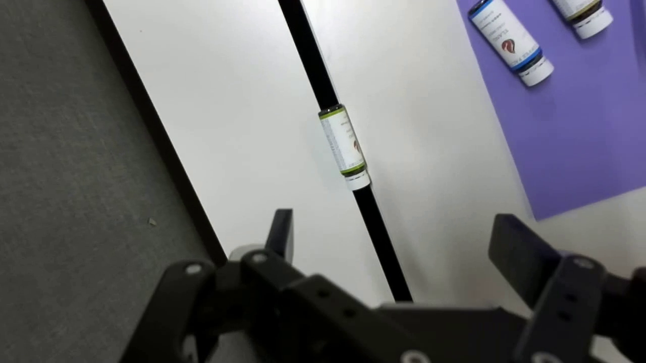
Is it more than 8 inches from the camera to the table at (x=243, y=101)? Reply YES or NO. YES.
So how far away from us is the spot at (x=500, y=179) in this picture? The spot at (x=500, y=179) sits about 13.2 inches away.
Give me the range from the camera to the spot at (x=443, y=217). It's roughly 13.9 inches from the lens.
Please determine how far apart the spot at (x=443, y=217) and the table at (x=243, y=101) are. Just about 8.8 inches.
